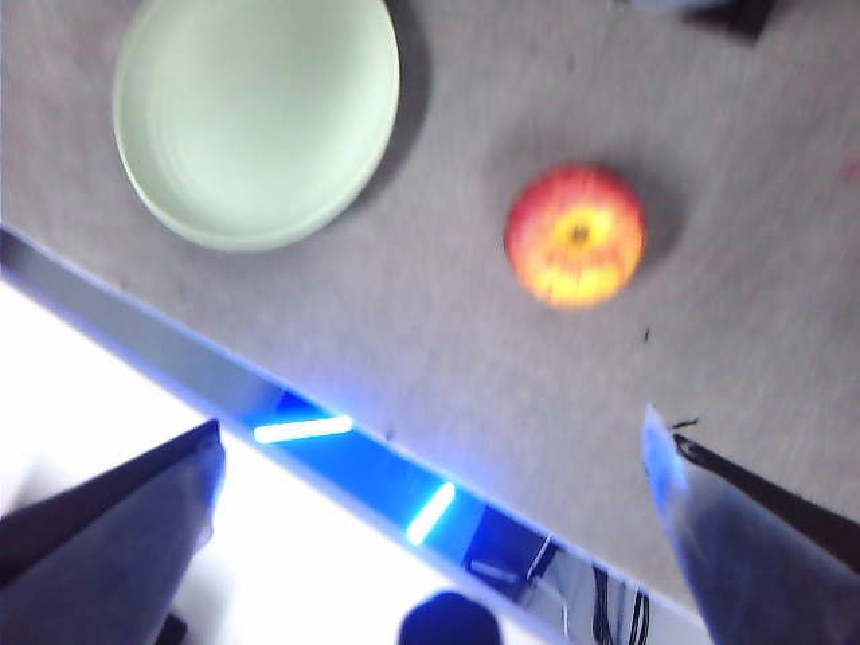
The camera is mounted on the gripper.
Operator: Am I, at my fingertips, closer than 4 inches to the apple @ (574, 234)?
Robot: no
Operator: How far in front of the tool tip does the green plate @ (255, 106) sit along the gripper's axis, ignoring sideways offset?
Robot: Roughly 31.0 centimeters ahead of the tips.
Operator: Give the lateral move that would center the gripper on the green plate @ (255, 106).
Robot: Should be 12.1 centimeters left.
